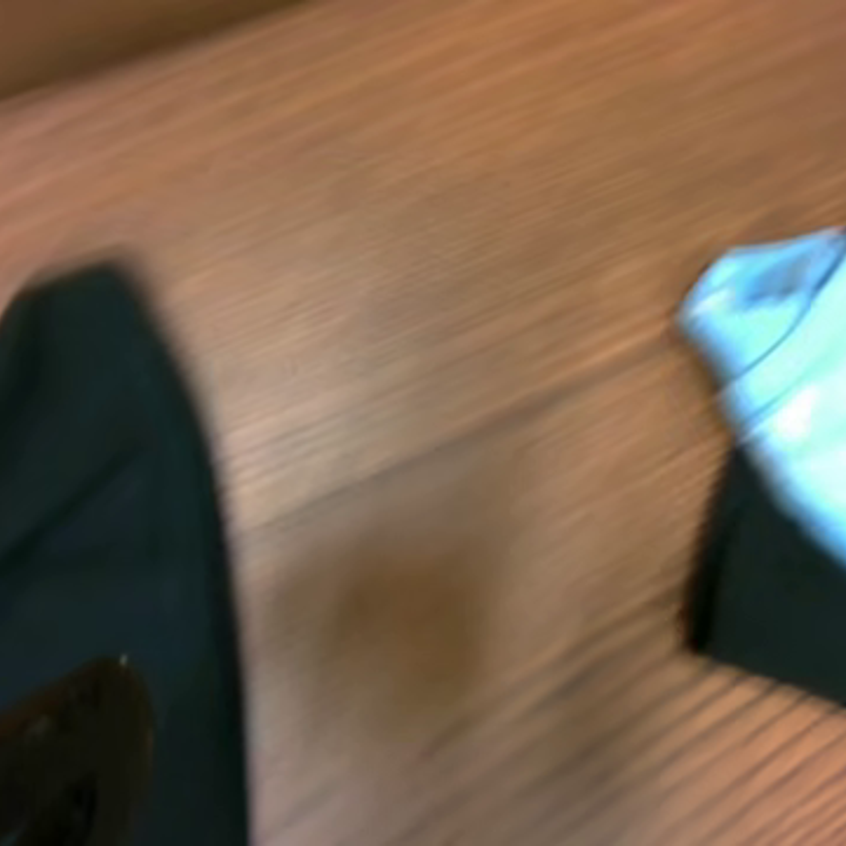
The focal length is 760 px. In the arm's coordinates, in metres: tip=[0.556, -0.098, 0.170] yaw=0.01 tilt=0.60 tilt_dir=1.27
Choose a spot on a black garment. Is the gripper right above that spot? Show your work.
Black garment: at (22, 560)
Going straight down, the gripper lands at: (404, 589)
Error right in the picture ≈ -0.123 m
Error up in the picture ≈ 0.010 m
Picture right, in the arm's axes = (cos(yaw), sin(yaw)) = (cos(0.01), sin(0.01)) = (1.000, 0.010)
Picture up, in the arm's axes = (-sin(yaw), cos(yaw)) = (-0.010, 1.000)
Move = error right · picture right + error up · picture up = -0.123 · (1.000, 0.010) + 0.010 · (-0.010, 1.000) = (-0.123, 0.009) m
Target = tip + move = (0.556, -0.098) + (-0.123, 0.009) = (0.433, -0.089) m
Length of the move = √((-0.123)² + 0.009²) = 0.123 m
Lined up (within 0.02 m)? 0.123 ≥ 0.02, so no
